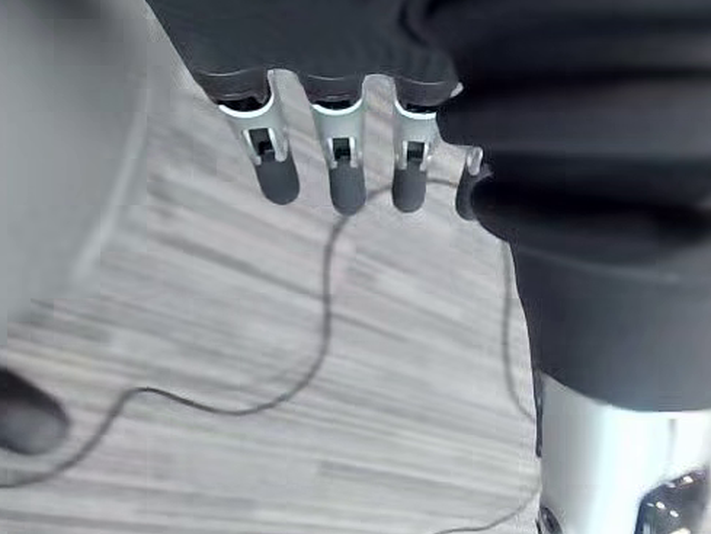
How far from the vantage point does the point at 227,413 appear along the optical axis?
1.960 feet

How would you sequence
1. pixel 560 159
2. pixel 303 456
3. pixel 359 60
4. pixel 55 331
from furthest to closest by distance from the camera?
pixel 303 456
pixel 55 331
pixel 359 60
pixel 560 159

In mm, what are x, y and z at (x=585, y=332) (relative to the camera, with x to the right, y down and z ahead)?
(36, 10, 65)

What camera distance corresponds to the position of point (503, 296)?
75.8 cm

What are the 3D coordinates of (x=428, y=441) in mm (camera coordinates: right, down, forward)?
(128, 305, 744)

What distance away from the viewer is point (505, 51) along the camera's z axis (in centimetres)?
6.1

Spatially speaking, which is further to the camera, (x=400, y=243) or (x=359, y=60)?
(x=400, y=243)

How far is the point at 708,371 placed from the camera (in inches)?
2.46

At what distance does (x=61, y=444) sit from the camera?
20.75 inches

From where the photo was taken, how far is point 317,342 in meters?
0.635

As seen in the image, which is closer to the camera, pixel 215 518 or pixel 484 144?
pixel 484 144

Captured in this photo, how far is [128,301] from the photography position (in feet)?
1.768

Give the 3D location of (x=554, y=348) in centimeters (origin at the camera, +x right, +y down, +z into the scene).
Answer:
(3.4, 1.4, 7.1)

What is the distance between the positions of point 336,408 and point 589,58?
655 millimetres

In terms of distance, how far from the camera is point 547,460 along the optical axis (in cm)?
7.3

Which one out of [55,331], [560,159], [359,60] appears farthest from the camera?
[55,331]

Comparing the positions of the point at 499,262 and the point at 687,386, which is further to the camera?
the point at 499,262

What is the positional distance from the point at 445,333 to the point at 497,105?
2.251 feet

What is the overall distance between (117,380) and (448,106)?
0.576 meters

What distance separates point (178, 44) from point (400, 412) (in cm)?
68.5

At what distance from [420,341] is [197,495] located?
38.4 centimetres

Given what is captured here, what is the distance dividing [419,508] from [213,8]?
0.835 meters

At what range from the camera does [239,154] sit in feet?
1.864
